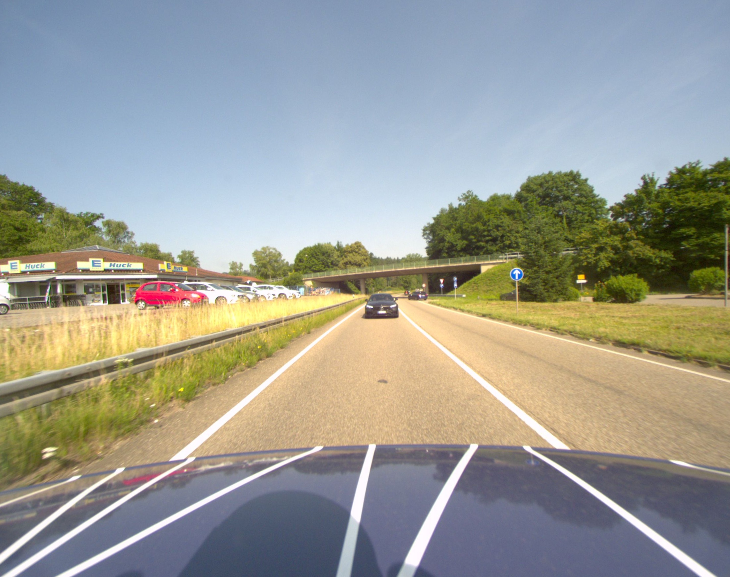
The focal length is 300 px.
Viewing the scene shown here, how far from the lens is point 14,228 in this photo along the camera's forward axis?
2337 inches

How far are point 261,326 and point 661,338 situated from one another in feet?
36.2

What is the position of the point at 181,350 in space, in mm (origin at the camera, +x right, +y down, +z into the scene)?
(-3445, 1168, 5748)

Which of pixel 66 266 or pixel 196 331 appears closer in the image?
pixel 196 331

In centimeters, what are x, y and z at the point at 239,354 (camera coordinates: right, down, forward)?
(-269, 142, 653)

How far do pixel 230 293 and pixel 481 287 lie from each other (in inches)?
1463

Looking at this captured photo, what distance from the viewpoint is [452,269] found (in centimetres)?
5757

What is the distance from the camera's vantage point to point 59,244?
191 ft

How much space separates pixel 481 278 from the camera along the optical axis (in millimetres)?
47343

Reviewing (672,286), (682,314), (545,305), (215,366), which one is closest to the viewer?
(215,366)

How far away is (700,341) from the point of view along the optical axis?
716 centimetres

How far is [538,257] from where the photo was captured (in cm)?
2468

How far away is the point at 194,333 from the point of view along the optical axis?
7.68 meters

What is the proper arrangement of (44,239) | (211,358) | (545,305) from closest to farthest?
1. (211,358)
2. (545,305)
3. (44,239)

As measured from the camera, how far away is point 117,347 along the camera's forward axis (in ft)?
16.9

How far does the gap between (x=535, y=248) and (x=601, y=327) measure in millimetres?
16771

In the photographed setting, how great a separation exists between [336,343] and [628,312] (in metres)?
14.1

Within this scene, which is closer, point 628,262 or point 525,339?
point 525,339

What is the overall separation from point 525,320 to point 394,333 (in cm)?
601

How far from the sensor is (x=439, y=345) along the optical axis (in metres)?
8.94

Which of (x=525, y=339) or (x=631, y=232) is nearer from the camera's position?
(x=525, y=339)

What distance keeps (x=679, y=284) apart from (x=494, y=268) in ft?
69.8

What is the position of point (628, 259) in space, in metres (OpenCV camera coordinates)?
(32.00, -3.55, 35.73)
